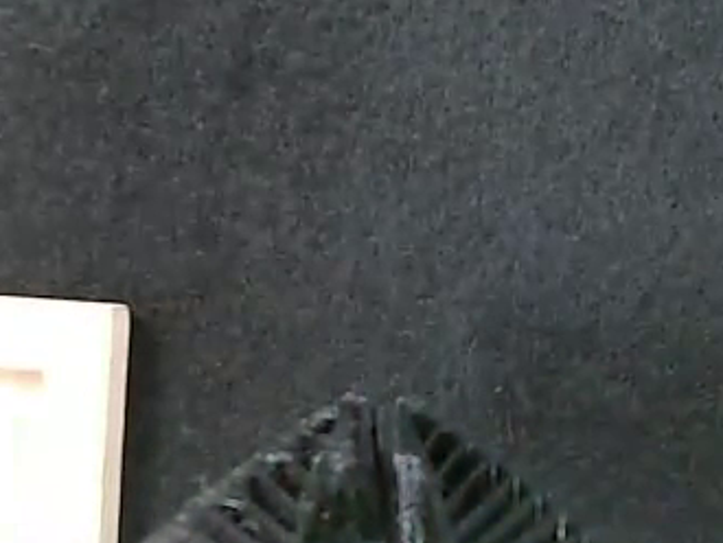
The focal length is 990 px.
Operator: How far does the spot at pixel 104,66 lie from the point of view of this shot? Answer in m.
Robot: 0.161 m.
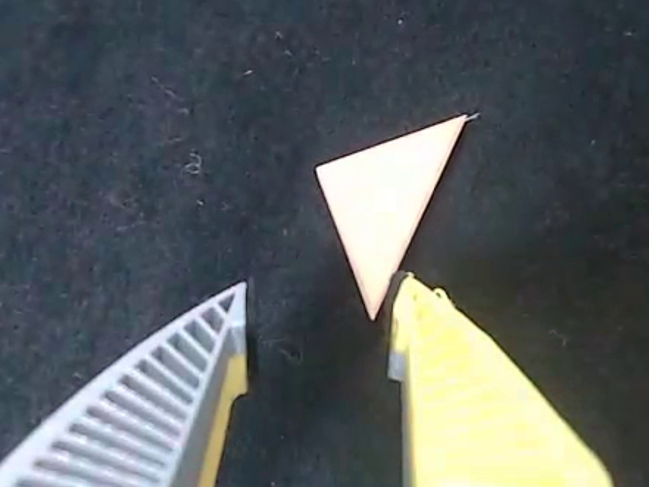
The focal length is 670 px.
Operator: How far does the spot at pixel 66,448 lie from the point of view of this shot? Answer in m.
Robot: 0.087 m.
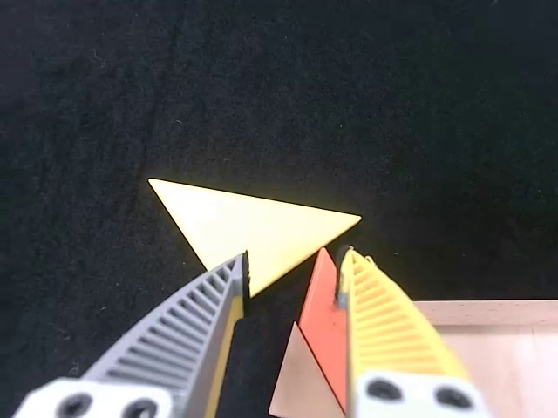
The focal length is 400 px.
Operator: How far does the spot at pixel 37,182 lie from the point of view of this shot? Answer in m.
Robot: 0.184 m.
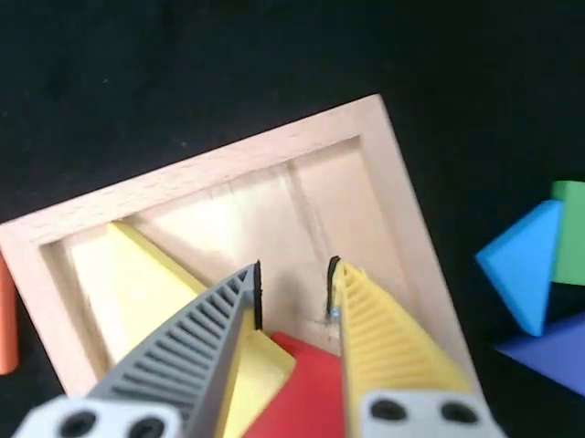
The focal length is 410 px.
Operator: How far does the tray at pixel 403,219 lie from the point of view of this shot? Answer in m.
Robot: 0.139 m.
